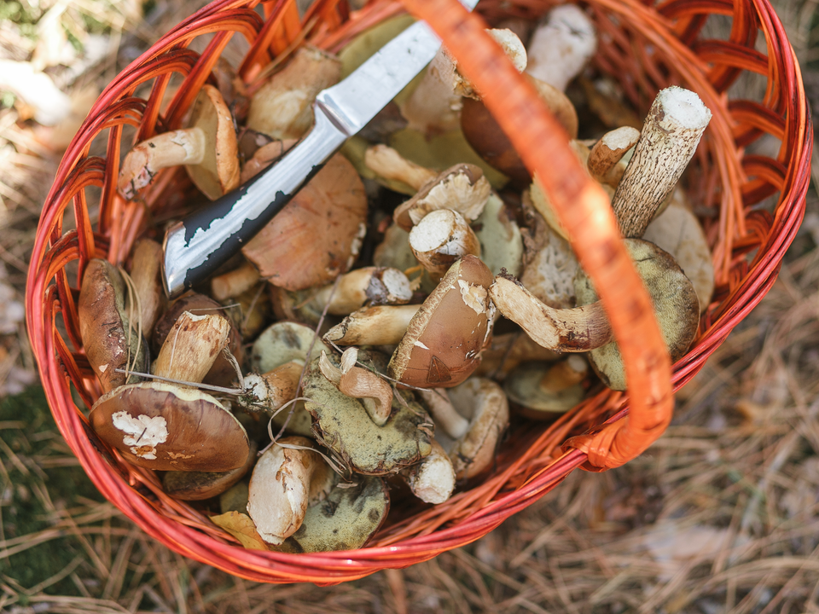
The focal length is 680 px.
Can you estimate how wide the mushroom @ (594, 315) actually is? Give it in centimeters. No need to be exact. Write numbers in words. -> Seven centimetres.
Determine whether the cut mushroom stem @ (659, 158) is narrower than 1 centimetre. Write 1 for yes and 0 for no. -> 0
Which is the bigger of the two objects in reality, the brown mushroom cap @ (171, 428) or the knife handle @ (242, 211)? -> The knife handle.
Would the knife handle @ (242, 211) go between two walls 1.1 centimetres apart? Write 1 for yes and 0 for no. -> 0
